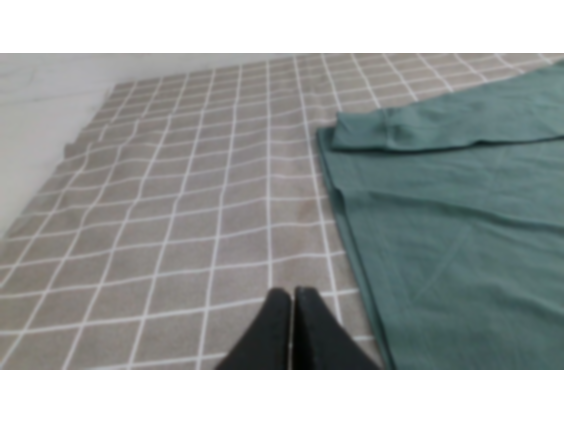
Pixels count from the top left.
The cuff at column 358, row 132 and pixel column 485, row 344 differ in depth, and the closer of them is pixel column 485, row 344.
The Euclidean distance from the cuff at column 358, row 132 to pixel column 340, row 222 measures 15.2 cm.
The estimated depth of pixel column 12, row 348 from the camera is 28.6 cm.
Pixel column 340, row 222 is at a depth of 34.0 cm.
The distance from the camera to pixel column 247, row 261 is 32.2 cm.
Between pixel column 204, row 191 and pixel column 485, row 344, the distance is 28.4 cm.
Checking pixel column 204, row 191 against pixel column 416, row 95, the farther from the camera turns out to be pixel column 416, row 95.
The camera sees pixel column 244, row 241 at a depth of 34.1 cm.
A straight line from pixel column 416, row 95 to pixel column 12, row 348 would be 50.1 cm long.
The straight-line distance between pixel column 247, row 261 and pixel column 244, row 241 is 2.5 cm.
